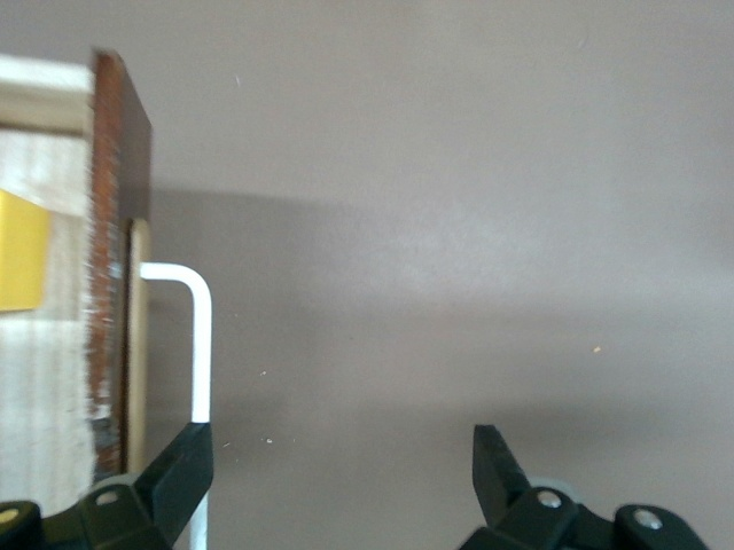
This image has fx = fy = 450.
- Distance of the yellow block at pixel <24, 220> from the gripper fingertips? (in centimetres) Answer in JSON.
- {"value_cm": 17}
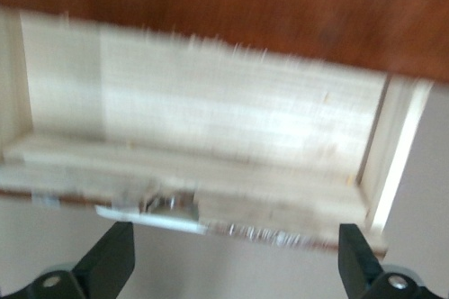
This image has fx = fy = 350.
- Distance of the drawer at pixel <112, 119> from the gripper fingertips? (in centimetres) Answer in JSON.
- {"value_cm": 19}
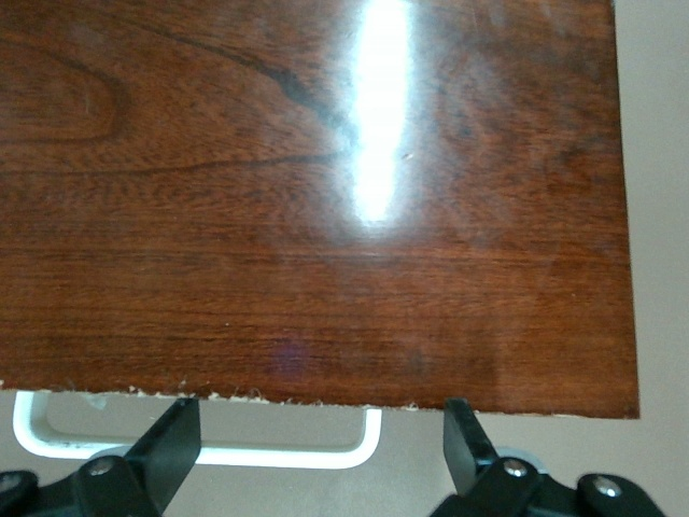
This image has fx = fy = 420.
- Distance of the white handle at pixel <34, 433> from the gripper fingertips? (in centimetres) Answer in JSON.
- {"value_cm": 13}
